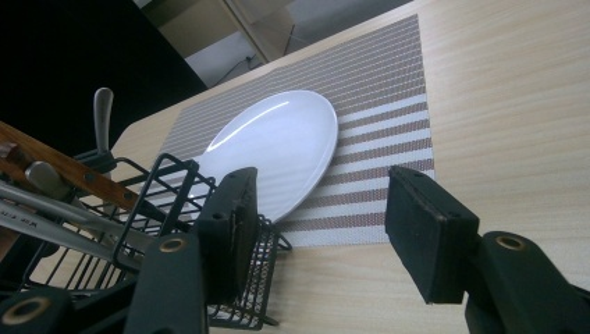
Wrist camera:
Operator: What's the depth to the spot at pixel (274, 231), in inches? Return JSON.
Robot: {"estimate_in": 9.8}
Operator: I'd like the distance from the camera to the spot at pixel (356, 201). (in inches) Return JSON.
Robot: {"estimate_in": 10.3}
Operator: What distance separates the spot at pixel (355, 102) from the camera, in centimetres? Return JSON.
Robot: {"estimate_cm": 33.9}
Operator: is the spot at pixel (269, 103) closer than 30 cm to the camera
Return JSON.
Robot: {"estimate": false}
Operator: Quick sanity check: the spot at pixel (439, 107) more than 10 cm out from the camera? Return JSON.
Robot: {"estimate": true}
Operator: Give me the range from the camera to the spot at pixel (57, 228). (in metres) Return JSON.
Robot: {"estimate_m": 0.183}
